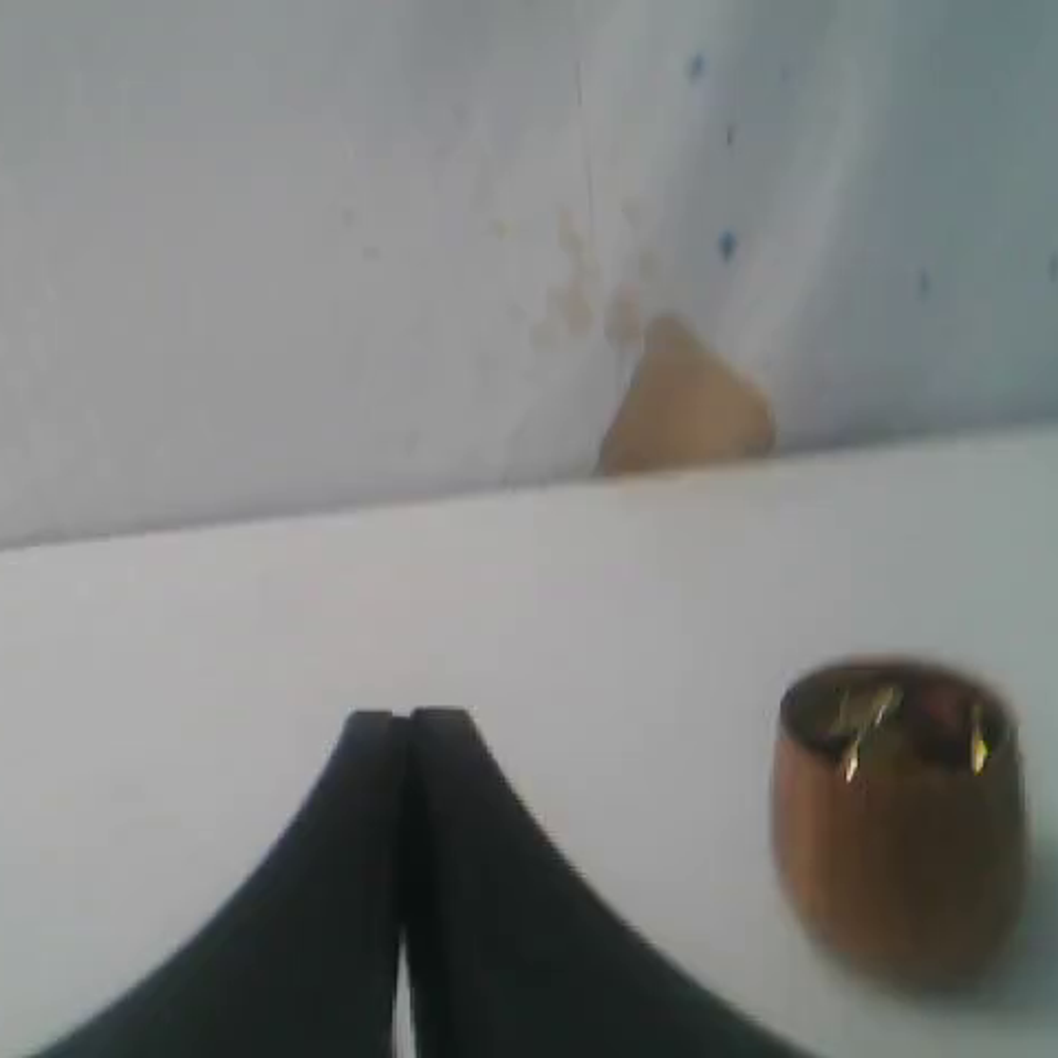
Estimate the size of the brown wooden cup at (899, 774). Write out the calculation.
Real size ~ 10.1 cm
Opposite edges: (899, 662), (899, 981)
Apparent size = 981 - 662 = 319 px
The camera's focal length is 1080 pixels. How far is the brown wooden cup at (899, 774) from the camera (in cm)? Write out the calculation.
Depth = focal length * real size / apparent size = 1080 * 10.1 / 319 = 34.2 cm
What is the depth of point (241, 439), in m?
0.789
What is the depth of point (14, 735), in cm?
58.3
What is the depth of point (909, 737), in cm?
34.4
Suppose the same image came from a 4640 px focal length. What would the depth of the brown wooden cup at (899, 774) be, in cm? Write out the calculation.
Depth = focal length * real size / apparent size = 4640 * 10.1 / 319 = 146.9 cm
